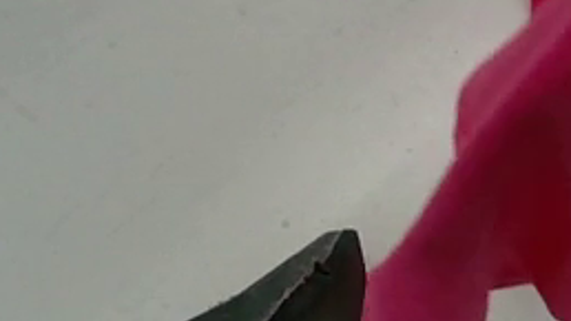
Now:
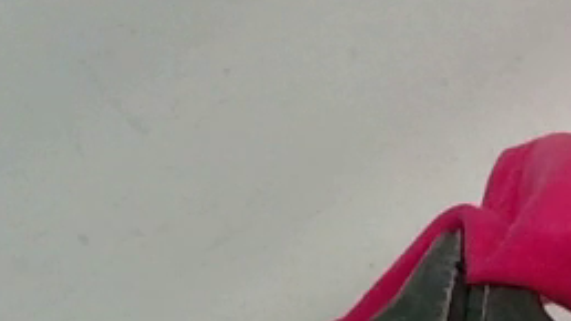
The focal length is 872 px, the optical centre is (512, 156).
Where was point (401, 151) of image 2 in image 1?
[303, 106]
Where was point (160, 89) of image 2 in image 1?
[44, 72]
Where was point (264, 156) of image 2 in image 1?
[162, 127]
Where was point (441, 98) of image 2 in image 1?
[337, 47]
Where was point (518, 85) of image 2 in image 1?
[414, 25]
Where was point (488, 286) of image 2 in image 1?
on the gripper
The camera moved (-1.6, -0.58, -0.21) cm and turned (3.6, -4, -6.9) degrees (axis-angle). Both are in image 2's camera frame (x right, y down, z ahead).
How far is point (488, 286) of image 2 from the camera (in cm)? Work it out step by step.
In image 1: it moves with the camera, so can't triangulate
Depth by eye ≈ 11.7 cm
